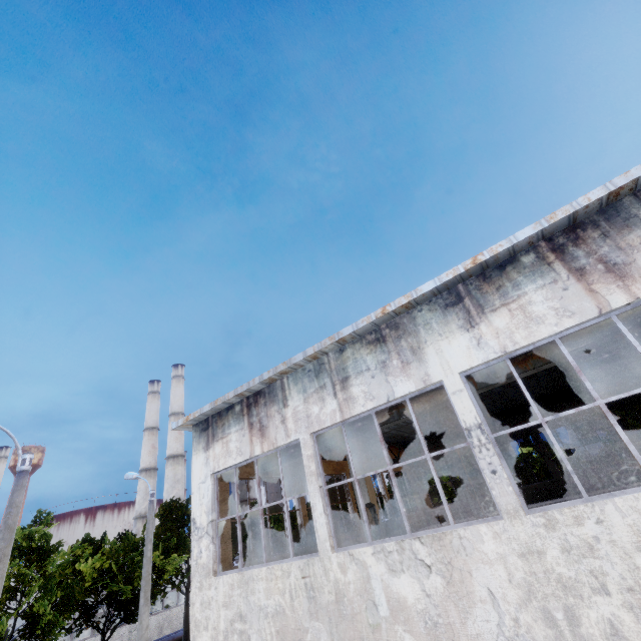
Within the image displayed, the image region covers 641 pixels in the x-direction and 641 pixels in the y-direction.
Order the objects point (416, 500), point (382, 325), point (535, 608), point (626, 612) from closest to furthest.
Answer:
point (626, 612) → point (535, 608) → point (382, 325) → point (416, 500)

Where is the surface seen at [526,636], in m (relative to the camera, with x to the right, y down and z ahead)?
(3.16, 4.86, 4.93)

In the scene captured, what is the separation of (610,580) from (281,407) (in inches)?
285

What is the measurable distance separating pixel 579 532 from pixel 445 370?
3.25 m

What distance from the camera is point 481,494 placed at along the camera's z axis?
27.2 metres

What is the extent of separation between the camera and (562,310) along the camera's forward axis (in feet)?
19.8

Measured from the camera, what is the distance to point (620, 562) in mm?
4617

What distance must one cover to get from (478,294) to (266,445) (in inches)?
270

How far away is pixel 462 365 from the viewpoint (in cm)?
679

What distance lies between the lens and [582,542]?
16.1 ft

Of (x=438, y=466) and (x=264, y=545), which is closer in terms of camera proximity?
(x=264, y=545)

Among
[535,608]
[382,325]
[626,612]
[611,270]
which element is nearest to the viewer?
[626,612]

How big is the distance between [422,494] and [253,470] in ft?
52.2

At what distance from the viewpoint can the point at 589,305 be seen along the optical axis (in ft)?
19.1

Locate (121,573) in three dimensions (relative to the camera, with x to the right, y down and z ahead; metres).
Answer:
(-12.42, 15.79, 20.02)

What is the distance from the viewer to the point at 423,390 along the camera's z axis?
7262 millimetres

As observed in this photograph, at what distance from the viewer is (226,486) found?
11250mm

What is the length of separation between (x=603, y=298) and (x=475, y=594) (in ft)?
18.4

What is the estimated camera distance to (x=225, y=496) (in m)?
11.0

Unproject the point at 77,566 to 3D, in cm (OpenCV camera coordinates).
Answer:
(-1406, 1423, 1855)

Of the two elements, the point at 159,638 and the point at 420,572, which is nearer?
the point at 420,572

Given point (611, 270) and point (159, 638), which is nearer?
point (611, 270)

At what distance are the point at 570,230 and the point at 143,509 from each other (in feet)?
187
